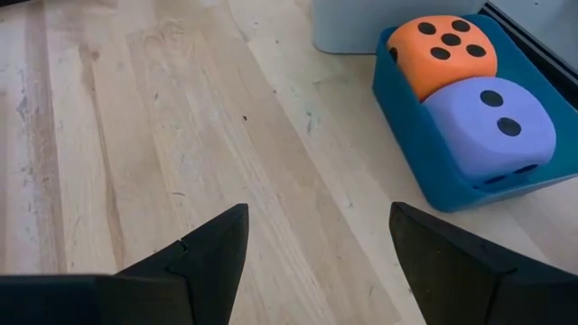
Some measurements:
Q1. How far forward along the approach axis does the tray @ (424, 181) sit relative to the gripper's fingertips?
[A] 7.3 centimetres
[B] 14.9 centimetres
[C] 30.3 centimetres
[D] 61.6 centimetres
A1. B

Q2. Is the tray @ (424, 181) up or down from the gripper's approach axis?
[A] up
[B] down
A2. B

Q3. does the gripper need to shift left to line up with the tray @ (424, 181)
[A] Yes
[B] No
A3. B

